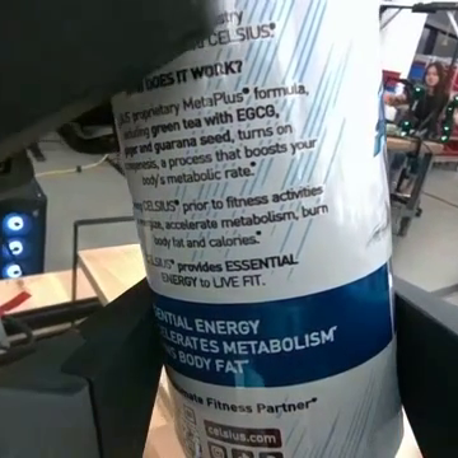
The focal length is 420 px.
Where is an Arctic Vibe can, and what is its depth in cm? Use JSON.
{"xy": [253, 145], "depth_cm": 6.8}
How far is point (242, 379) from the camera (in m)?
0.076
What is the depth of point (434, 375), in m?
0.079
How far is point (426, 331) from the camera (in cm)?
8.1
